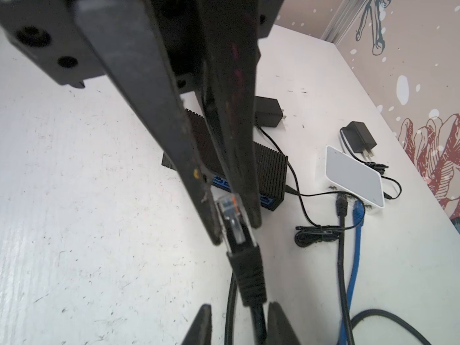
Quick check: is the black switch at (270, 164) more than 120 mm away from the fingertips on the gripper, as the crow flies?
Yes.
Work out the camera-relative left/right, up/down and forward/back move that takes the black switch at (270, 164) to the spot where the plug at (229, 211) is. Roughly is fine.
Left: 41 mm; down: 35 mm; back: 183 mm.
